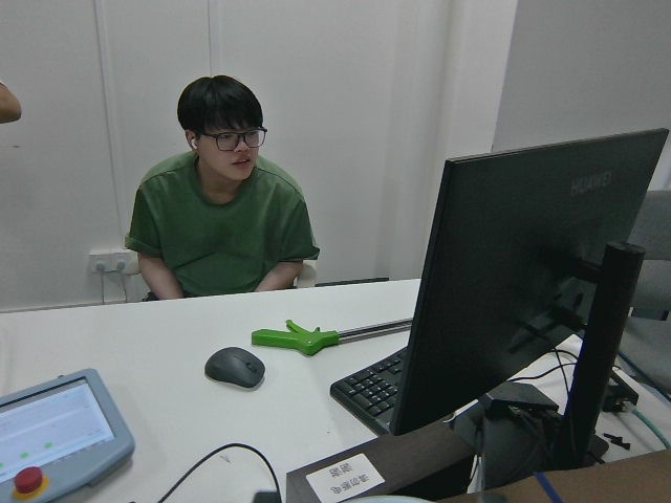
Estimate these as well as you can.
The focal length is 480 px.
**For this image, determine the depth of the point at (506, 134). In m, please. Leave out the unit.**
1.76

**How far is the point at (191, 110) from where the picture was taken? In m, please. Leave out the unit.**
1.12

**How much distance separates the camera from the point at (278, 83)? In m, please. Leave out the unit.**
2.13

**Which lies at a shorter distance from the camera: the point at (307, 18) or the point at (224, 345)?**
point at (224, 345)

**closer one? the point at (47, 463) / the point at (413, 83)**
point at (47, 463)

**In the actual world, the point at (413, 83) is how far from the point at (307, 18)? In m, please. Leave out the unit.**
0.53

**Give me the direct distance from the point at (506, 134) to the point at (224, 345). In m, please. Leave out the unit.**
1.33

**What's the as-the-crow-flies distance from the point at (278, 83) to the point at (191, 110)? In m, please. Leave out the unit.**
1.09

